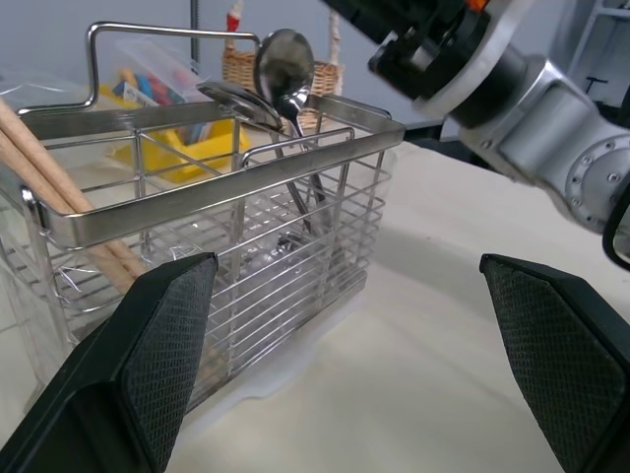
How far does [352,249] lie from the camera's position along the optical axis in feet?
0.975

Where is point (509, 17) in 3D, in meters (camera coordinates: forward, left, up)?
(0.173, -0.088, 0.100)

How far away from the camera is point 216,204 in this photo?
0.489ft

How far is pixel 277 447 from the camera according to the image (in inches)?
7.85

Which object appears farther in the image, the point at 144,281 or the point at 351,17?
the point at 351,17

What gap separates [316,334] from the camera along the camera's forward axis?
0.272 meters

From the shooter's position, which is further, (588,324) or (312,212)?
(312,212)

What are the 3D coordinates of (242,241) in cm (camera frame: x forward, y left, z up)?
(18.0, 3.3, -0.1)

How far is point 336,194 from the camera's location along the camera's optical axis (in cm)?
22.6

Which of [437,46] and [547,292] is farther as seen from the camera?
[437,46]

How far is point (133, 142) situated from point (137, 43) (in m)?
0.312

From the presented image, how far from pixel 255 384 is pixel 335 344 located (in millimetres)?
63

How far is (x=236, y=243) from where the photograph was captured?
17.8 cm

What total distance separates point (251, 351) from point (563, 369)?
0.615 feet

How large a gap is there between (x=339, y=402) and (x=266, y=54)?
0.202 m

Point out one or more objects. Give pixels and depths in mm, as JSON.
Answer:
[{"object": "metal spoon", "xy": [284, 80], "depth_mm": 224}]

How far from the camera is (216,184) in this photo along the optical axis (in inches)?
5.65

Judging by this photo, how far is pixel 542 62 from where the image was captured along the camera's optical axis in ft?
0.645
